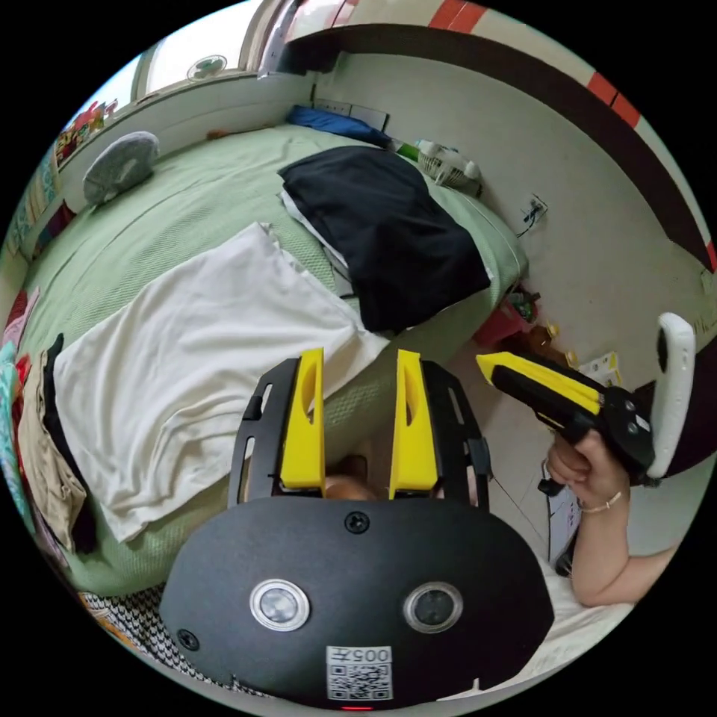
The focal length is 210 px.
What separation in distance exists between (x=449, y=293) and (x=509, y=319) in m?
0.87

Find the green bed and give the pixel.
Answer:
(187, 202)

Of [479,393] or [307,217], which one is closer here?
[307,217]

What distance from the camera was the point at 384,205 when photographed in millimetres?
307

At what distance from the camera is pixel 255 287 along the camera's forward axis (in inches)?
12.40

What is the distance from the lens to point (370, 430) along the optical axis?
36.7 cm

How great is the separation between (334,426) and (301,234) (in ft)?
1.26

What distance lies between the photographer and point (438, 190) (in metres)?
0.65

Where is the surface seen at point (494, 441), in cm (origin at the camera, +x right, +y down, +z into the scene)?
(78.1, 45.8, 103.5)

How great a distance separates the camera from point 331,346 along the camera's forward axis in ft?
0.99

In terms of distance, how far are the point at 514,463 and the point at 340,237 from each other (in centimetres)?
146.8

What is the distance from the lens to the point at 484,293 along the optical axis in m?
0.51

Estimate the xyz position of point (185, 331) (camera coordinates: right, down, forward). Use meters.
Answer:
(-0.294, -0.054, 0.275)

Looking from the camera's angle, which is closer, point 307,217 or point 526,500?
point 307,217

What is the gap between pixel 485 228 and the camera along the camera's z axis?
0.62 m

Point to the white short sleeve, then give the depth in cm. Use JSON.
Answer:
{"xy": [202, 358], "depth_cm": 26.9}

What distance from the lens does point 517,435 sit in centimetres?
108.9

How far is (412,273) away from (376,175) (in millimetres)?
272

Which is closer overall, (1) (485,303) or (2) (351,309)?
(2) (351,309)
